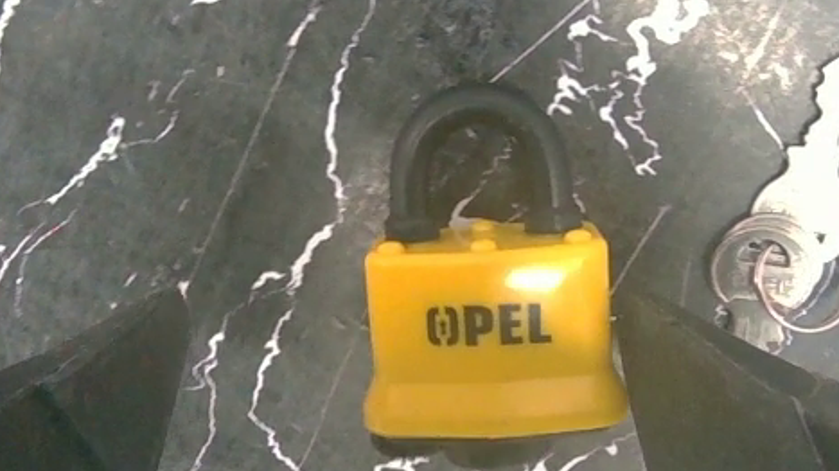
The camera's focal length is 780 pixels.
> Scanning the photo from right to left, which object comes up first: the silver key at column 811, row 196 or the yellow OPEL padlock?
the silver key
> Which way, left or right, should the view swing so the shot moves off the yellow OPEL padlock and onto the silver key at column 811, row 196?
right
